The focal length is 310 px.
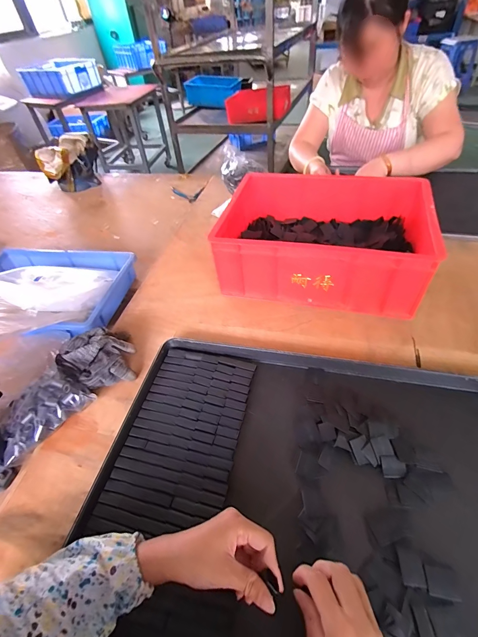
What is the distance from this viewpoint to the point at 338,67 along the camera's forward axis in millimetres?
985

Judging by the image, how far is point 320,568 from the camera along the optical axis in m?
0.326

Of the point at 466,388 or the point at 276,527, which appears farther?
the point at 466,388

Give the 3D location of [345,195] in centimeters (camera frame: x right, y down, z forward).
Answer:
(24.8, -28.6, 73.1)

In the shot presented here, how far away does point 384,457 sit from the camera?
0.421m

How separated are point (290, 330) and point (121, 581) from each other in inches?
17.07

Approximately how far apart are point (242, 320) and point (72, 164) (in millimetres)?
955

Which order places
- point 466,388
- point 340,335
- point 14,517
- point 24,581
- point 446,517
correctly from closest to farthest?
point 24,581, point 446,517, point 14,517, point 466,388, point 340,335

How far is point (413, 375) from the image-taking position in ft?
1.641

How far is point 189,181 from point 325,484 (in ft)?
3.579

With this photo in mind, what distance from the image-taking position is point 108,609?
0.308 meters

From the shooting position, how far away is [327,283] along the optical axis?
59.5 cm

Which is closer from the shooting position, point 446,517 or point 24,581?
point 24,581

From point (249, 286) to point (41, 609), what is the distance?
1.763 feet

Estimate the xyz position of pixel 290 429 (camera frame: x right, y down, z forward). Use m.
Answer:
(0.075, 0.163, 0.464)

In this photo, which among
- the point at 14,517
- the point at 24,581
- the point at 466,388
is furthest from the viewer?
the point at 466,388

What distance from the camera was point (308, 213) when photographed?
30.86 inches

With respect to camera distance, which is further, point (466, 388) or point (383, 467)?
point (466, 388)

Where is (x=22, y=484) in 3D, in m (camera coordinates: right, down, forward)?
(-0.309, 0.237, 0.450)

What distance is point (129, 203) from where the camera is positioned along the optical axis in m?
1.089

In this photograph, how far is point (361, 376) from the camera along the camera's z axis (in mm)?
516

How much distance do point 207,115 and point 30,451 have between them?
266.0 cm

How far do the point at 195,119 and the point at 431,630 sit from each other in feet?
9.603
